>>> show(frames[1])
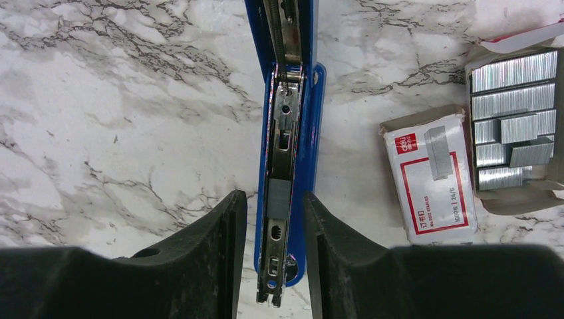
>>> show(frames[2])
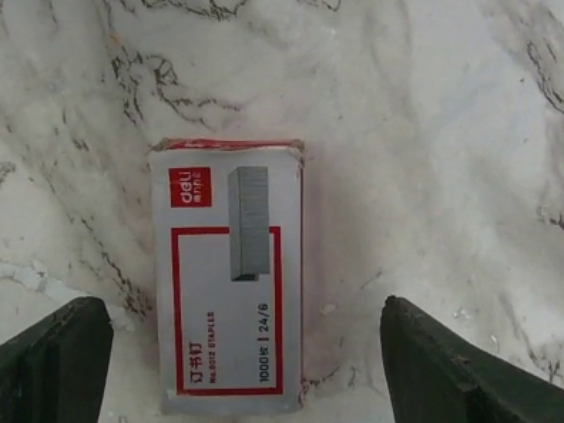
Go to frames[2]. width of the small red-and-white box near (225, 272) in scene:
3.6 centimetres
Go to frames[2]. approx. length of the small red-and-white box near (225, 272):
6.9 centimetres
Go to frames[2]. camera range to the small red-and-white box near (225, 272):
15.3 centimetres
